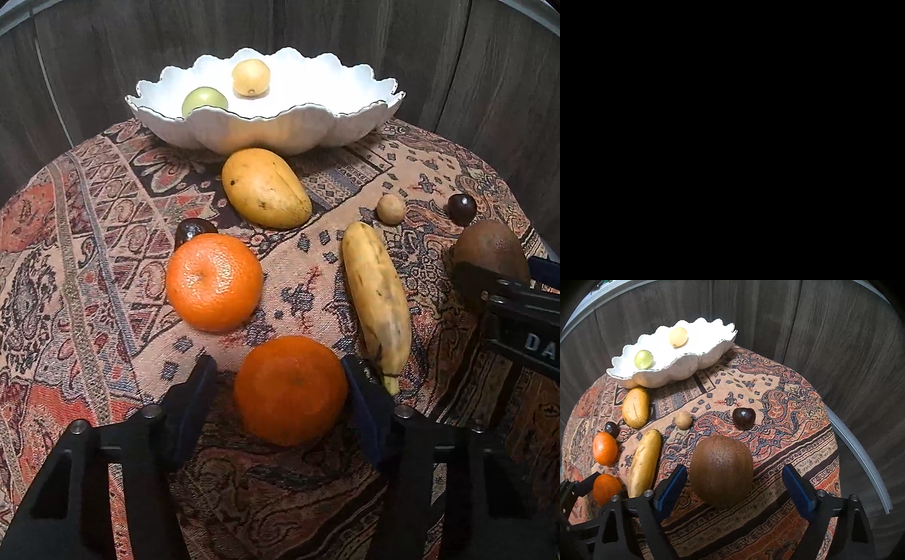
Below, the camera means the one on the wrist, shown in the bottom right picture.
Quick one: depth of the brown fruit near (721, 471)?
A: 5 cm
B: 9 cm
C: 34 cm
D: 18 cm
B
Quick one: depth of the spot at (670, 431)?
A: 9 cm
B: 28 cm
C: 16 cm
C
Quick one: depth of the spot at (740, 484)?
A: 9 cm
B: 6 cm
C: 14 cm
A
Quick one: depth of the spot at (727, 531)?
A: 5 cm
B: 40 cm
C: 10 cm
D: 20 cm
C
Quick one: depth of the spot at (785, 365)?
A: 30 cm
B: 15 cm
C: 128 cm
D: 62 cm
A
